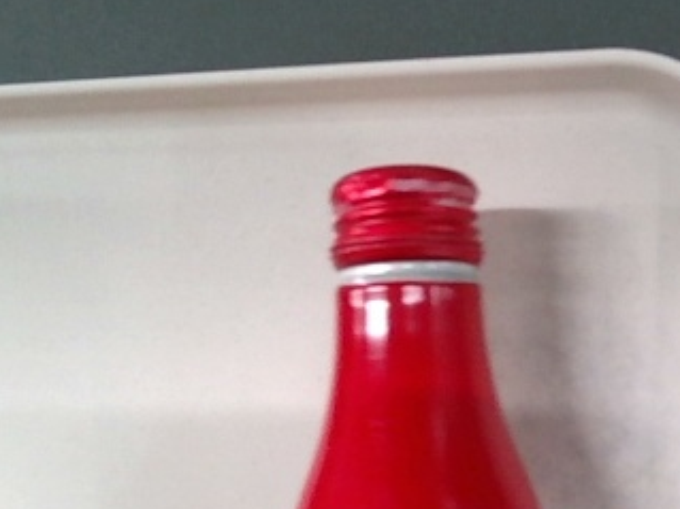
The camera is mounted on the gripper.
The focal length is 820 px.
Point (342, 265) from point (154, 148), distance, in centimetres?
8.4
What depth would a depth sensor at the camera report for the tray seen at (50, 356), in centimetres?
22.6
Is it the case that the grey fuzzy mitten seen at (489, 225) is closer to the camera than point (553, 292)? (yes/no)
not found
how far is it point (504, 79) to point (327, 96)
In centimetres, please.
4.3
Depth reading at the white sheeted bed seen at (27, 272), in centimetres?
not found
